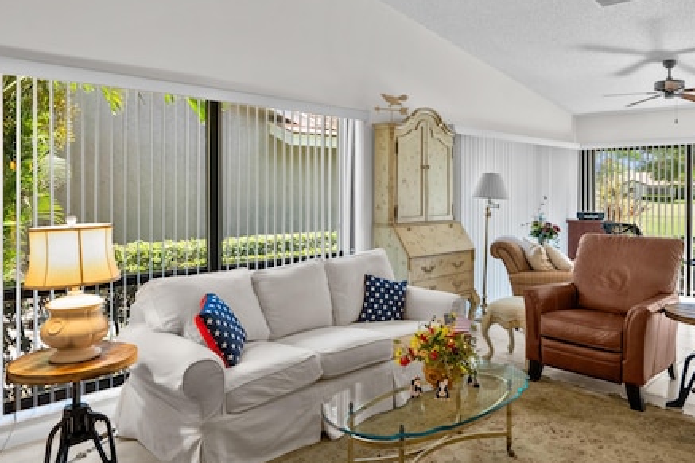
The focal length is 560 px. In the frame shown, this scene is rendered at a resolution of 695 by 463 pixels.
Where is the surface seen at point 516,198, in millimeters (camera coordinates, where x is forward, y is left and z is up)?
(6957, -2172, 431)

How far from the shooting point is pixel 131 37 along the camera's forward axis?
3.60 m

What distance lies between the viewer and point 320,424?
10.5 feet

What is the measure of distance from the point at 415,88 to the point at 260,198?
6.64 ft

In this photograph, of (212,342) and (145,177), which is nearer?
(212,342)

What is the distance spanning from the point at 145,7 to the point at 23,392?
2.44m

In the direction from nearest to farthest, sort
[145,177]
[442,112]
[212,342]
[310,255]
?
[212,342]
[145,177]
[310,255]
[442,112]

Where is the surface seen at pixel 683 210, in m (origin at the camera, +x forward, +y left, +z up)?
(6.80, -4.33, 0.26)

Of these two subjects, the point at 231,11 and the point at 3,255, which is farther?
the point at 231,11

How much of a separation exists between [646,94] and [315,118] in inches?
160

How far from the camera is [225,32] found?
160 inches

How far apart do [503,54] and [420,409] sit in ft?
13.8

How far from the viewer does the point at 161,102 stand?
12.5 ft

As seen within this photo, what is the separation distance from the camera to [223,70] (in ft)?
13.4

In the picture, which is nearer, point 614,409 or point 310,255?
point 614,409

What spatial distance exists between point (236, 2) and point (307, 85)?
842mm

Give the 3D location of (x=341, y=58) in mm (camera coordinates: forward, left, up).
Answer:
(4790, 50, 1520)

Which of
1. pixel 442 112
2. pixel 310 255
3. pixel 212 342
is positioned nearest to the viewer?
pixel 212 342

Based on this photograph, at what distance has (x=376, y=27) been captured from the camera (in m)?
5.00

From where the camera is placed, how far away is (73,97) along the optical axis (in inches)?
136

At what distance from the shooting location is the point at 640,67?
17.3 ft

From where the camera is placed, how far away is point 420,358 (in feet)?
8.66

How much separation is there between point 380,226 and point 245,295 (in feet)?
5.67
